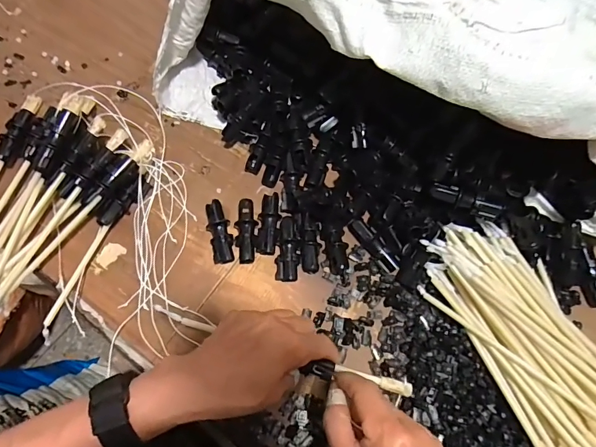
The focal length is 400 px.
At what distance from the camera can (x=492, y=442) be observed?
0.37m

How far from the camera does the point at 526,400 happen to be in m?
0.38

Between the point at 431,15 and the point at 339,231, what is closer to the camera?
the point at 431,15

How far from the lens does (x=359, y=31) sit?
32.3 cm

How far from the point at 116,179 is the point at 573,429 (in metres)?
0.48

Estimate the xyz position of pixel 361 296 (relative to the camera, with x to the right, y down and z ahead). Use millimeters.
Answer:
(65, 76, 424)

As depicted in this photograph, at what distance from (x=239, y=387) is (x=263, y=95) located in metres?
0.29

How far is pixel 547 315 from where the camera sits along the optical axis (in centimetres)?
39.4

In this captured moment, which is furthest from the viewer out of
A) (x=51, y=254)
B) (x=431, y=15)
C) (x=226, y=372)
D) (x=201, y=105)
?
(x=201, y=105)

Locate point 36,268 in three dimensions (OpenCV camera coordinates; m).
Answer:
(-0.261, 0.045, 0.381)

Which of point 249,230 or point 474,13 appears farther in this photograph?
point 249,230

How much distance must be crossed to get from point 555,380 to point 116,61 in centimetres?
57.5

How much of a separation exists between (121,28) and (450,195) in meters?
0.44

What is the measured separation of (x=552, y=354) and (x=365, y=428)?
0.702 feet

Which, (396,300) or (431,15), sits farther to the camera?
(396,300)

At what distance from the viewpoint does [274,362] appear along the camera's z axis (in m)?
0.29

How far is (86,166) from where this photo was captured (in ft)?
1.28

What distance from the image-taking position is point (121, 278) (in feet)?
1.31

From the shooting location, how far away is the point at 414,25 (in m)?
0.32

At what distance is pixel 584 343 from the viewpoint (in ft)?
1.27

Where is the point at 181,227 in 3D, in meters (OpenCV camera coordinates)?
(-0.126, 0.005, 0.421)

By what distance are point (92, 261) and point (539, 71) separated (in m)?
0.42

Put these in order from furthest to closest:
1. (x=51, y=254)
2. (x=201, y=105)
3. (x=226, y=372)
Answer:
(x=201, y=105) → (x=51, y=254) → (x=226, y=372)
